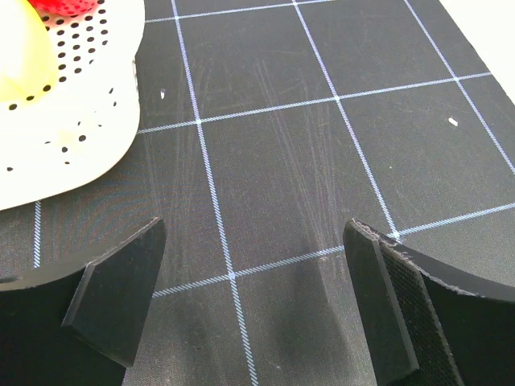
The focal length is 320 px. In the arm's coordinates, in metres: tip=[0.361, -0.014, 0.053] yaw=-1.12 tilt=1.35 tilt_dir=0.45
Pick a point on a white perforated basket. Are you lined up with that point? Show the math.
White perforated basket: pixel (63, 138)
Spot straight below the gripper: (251, 253)
Error right in the picture ≈ -0.124 m
Error up in the picture ≈ 0.070 m
Picture right, in the arm's axes = (cos(yaw), sin(yaw)) = (cos(-1.12), sin(-1.12)) = (0.436, -0.900)
Picture up, in the arm's axes = (-sin(yaw), cos(yaw)) = (0.900, 0.436)
Move = error right × picture right + error up × picture up = -0.124 × (0.436, -0.900) + 0.070 × (0.900, 0.436) = (0.009, 0.142) m
Target = tip + move = (0.361, -0.014) + (0.009, 0.142) = (0.370, 0.128) m
Length of the move = √(0.009² + 0.142²) = 0.142 m
Lined up (within 0.02 m)? 0.142 ≥ 0.02, so no
